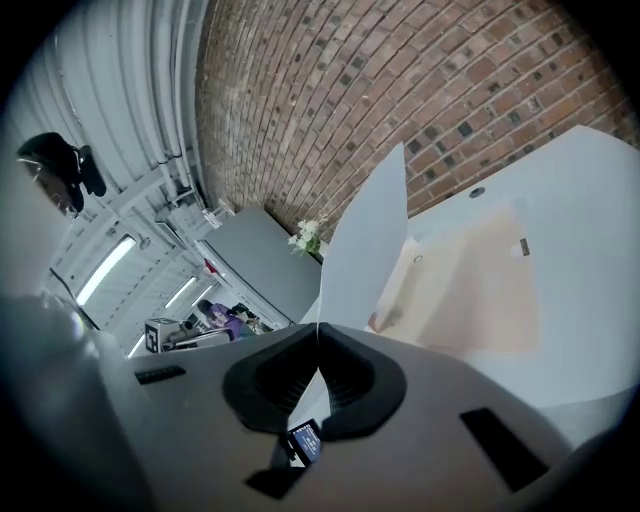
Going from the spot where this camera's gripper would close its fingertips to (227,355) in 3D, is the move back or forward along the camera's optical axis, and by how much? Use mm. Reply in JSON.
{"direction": "back", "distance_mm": 50}

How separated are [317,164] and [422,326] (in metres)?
0.77

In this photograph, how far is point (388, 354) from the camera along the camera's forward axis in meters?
0.07

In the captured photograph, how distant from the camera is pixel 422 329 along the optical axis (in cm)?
23.3

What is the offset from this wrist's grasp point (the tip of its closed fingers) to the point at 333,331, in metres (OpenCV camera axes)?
(0.015, 0.000, -0.012)

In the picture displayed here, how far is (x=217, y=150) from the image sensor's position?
105.1cm

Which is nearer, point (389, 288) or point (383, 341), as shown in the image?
point (383, 341)

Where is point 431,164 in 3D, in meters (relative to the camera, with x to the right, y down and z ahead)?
(0.401, -0.318, 0.433)

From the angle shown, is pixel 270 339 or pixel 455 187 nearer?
pixel 270 339

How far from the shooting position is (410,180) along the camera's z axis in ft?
1.70

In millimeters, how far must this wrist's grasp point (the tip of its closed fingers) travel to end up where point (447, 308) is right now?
268

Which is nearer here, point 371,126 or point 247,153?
point 371,126

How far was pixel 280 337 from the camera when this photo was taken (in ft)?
0.27

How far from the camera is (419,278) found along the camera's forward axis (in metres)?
0.33

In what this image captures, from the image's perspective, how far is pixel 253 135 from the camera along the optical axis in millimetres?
760

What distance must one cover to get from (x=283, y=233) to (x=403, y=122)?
1.02m

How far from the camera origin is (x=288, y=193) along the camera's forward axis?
968mm

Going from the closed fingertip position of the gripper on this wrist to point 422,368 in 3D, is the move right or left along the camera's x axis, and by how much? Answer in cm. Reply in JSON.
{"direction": "right", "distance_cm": 5.3}

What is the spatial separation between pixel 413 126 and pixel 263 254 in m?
1.07

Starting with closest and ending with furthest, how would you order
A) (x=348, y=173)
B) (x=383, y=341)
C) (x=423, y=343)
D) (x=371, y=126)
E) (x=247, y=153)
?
(x=383, y=341)
(x=423, y=343)
(x=371, y=126)
(x=348, y=173)
(x=247, y=153)

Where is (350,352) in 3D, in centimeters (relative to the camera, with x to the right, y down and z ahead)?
(1.6, 5.5, 7.3)

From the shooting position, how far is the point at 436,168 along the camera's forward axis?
43.1 cm

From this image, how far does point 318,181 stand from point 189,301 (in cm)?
528.6

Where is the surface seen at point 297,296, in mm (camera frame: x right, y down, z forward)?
(-167, 319, 1054)

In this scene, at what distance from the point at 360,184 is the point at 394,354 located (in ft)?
2.34

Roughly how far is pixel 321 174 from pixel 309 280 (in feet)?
2.46

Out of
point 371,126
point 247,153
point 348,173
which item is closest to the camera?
point 371,126
